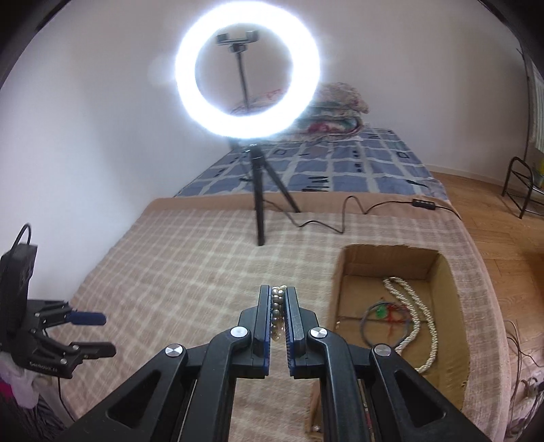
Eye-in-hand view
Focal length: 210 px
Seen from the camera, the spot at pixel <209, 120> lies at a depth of 0.334 m.
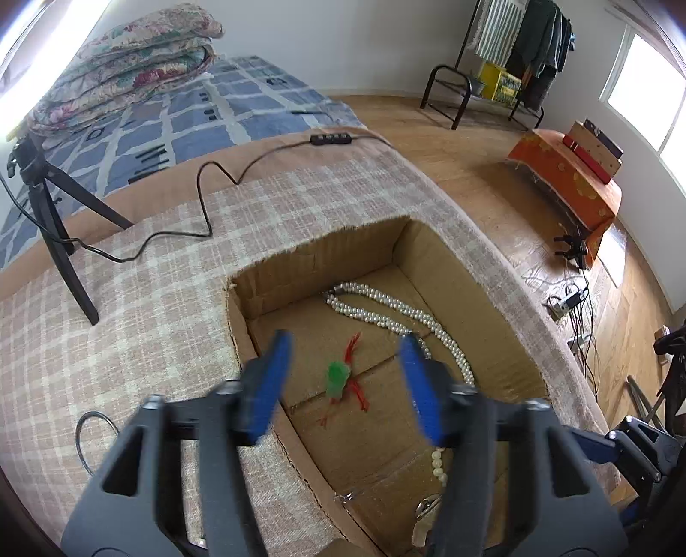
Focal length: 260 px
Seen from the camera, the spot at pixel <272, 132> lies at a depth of 0.427 m.
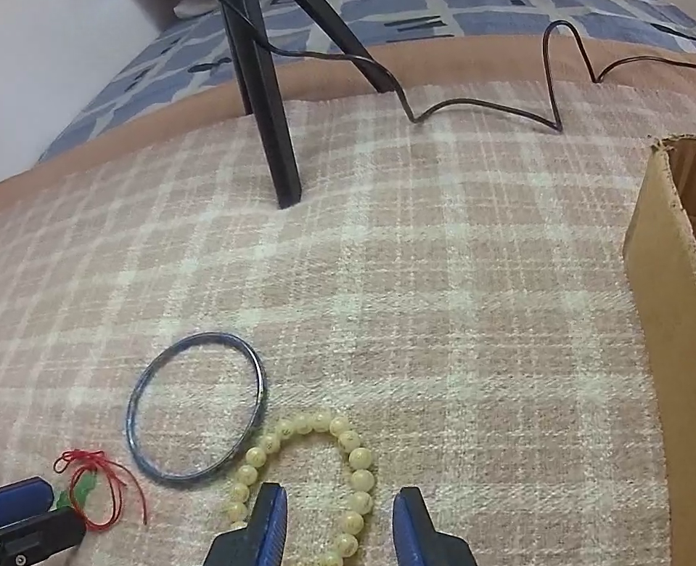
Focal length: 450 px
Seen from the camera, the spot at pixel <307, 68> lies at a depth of 0.371 m.
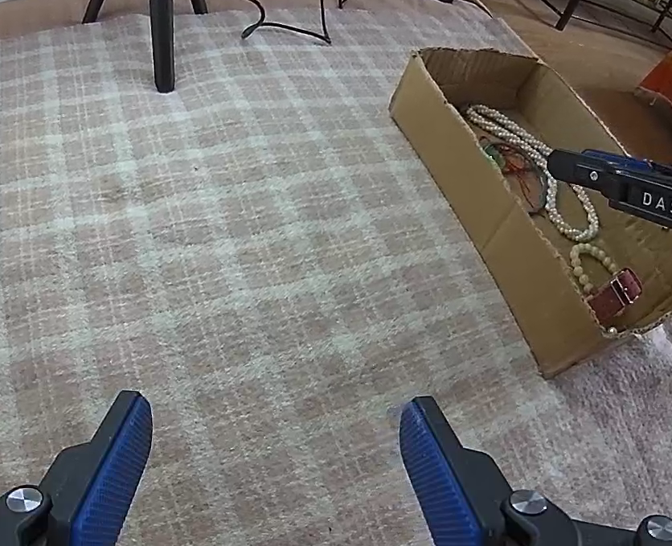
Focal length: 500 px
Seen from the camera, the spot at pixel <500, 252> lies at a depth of 0.321 m.
